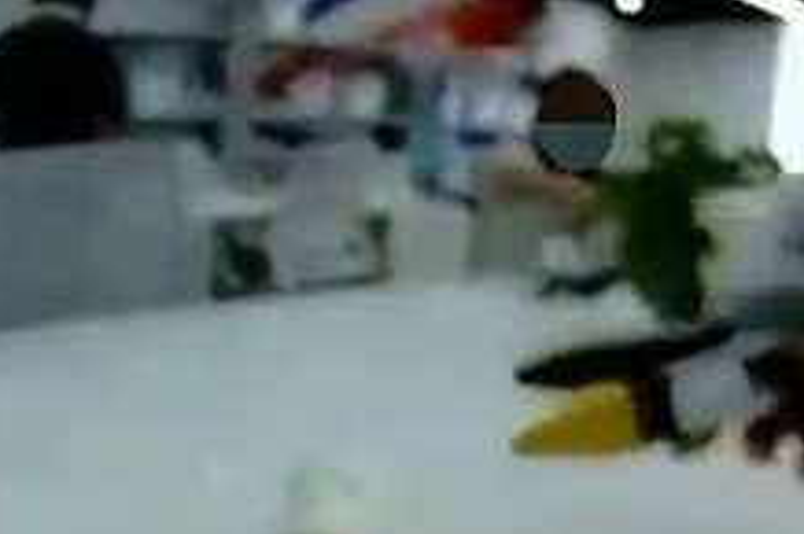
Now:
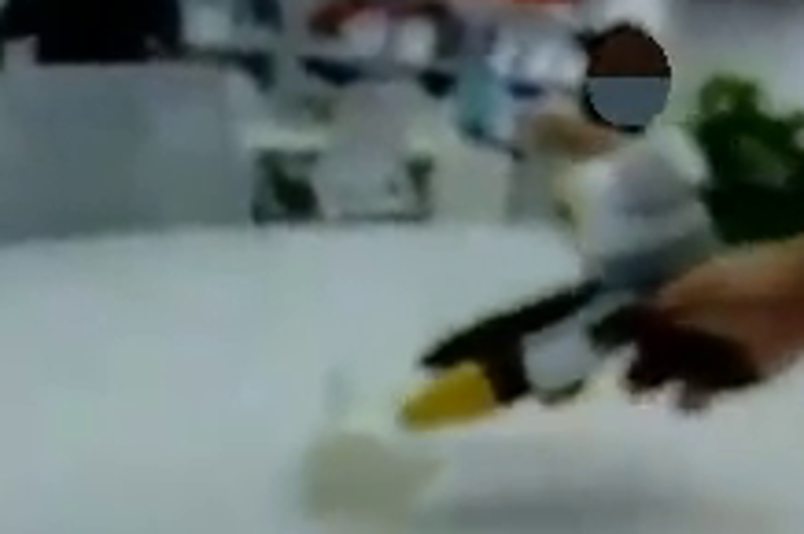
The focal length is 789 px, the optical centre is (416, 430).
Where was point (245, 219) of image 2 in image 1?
[203, 295]
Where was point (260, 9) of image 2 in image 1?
[207, 75]
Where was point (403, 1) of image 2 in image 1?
[349, 58]
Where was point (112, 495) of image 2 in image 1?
out of view
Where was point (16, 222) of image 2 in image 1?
out of view
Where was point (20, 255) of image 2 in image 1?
out of view
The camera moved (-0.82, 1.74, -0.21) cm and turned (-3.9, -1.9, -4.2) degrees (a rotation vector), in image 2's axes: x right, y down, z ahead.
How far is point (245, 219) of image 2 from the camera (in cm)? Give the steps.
Match in image 1: (203, 295)
Lens distortion: too large to triangulate
Depth by eye: about 117.6 cm
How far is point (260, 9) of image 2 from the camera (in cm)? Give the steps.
Match in image 1: (207, 75)
Lens distortion: too large to triangulate
Depth by eye: about 473.7 cm
